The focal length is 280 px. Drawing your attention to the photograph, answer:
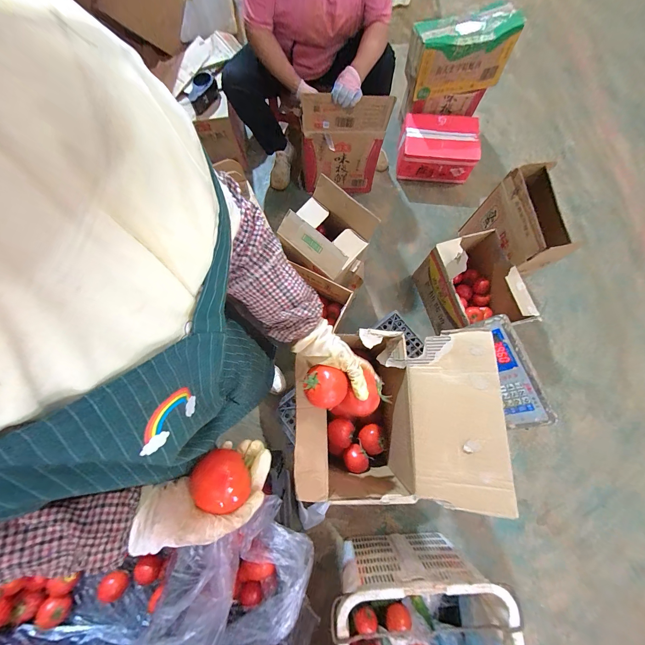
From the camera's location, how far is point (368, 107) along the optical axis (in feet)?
3.405

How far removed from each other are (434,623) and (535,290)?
137.2cm

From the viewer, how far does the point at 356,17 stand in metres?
1.154

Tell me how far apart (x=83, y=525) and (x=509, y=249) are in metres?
1.313

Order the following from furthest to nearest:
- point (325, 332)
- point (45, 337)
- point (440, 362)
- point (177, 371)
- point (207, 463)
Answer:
1. point (440, 362)
2. point (325, 332)
3. point (207, 463)
4. point (177, 371)
5. point (45, 337)

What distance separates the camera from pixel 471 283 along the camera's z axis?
122.5cm

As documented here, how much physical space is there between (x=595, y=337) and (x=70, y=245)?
1.705m

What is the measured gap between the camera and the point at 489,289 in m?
1.185

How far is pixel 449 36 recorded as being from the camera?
1260 millimetres

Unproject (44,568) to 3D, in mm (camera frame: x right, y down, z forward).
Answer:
(-259, 230, 260)

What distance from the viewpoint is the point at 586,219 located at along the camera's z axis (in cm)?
143.8

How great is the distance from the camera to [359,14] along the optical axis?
112.9 cm

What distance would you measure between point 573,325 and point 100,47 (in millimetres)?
1678

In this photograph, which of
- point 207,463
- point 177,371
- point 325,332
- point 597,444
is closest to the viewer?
point 177,371

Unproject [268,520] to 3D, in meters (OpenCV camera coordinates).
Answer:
(-0.147, 0.544, 0.762)

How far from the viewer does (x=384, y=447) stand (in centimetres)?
70.4

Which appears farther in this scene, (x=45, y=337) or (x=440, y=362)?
(x=440, y=362)

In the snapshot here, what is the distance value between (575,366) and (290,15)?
1.881 metres

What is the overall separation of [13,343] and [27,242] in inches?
2.11

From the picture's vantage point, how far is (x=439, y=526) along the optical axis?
3.664 ft

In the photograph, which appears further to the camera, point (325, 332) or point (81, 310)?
point (325, 332)

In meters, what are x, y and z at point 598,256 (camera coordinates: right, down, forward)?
(1.384, -0.327, 1.395)

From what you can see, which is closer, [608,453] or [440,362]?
[440,362]
